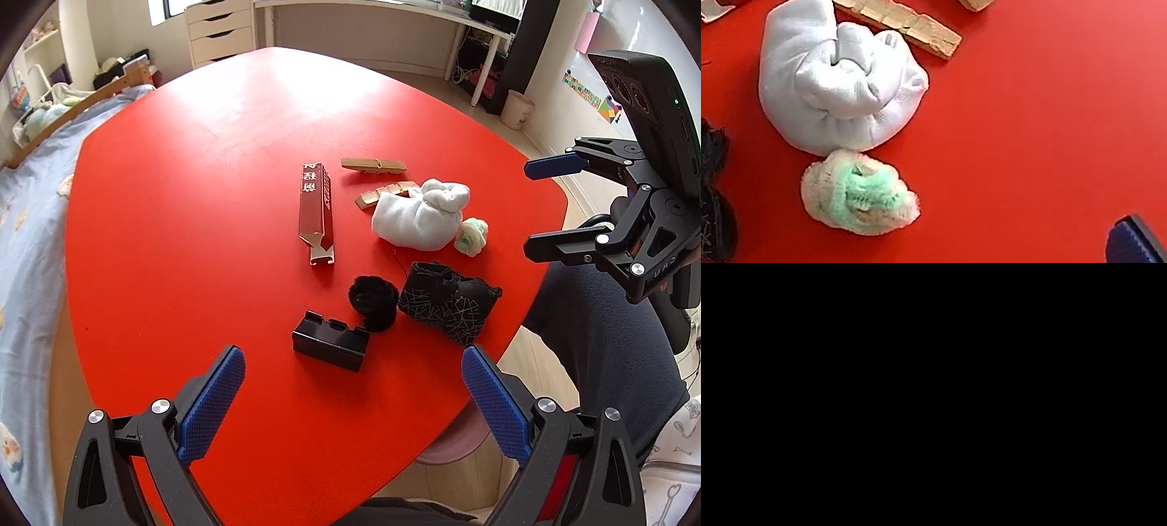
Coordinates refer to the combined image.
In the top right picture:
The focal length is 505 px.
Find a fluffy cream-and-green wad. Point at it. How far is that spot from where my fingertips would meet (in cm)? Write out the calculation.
Where the fingertips would meet: pixel (901, 225), depth: about 12.9 cm
Fluffy cream-and-green wad: pixel (861, 190), depth: about 15.3 cm
Forward = object depth - fingertip depth = 15.3 - 12.9 = 2.4 cm
Right of the fingertips: about -1.2 cm
Down from the fingertips: about -0.4 cm
Distance = sqrt(forward^2 + right^2 + down^2) = sqrt(2.4^2 + (-1.2)^2 + (-0.4)^2) = 2.7 cm
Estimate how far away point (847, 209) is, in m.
0.153
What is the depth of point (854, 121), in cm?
15.6
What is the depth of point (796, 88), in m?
0.148
